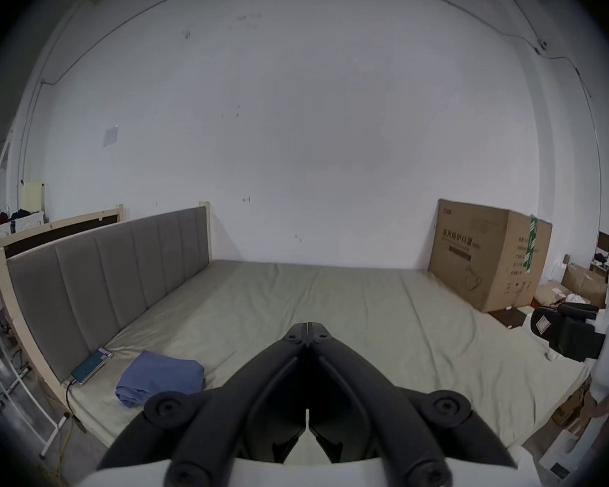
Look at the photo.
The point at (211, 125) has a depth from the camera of 1.068 meters.
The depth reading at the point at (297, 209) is 1.190 meters.
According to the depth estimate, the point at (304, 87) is 1.002 meters from the camera.
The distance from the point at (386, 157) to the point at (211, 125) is 1.113 meters.
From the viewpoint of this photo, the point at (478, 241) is 0.773 meters away.
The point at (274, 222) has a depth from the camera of 1.210 meters.
